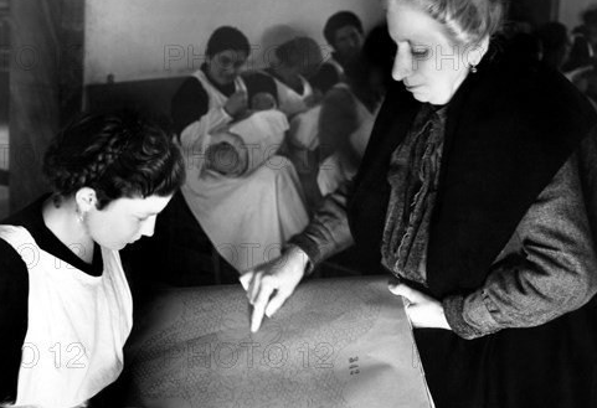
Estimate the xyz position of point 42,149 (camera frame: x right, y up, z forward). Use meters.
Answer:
(-0.64, 0.14, 2.12)

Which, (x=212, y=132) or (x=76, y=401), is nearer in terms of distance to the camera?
(x=76, y=401)

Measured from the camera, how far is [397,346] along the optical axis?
2.04 meters

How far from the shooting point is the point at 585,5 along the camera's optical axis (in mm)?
2854

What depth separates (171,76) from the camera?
90.1 inches

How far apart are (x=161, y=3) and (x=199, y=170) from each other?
46cm

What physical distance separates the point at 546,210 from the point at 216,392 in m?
0.88

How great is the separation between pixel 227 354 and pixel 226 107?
0.73 metres

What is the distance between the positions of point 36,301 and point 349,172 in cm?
109

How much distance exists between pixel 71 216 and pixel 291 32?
885 millimetres

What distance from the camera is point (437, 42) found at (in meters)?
2.03

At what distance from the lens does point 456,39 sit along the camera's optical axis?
6.60 ft

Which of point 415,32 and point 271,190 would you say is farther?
point 271,190

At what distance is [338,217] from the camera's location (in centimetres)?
240

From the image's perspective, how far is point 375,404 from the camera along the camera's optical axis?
6.37ft

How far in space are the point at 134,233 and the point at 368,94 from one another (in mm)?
962

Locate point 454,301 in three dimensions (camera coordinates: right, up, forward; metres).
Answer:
(0.39, -0.25, 2.15)

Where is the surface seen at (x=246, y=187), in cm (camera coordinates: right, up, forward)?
(-15, 5, 245)

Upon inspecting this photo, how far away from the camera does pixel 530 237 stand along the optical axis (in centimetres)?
204

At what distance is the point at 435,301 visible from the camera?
2203 mm
